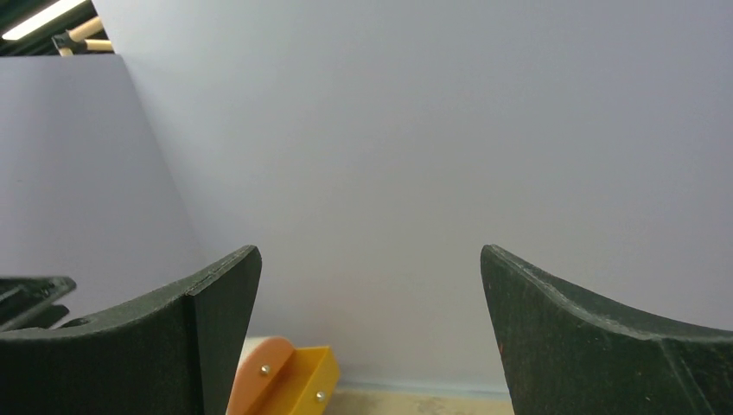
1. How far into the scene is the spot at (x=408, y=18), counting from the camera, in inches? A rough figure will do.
Around 25 inches.
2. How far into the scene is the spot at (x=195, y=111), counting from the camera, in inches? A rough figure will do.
Around 33 inches.
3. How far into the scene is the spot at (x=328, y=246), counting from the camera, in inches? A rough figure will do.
Around 33 inches.
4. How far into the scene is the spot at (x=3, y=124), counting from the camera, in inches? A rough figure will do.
Around 26 inches.
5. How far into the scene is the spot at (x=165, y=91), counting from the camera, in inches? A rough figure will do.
Around 34 inches.
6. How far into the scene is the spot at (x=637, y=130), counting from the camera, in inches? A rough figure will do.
Around 22 inches.
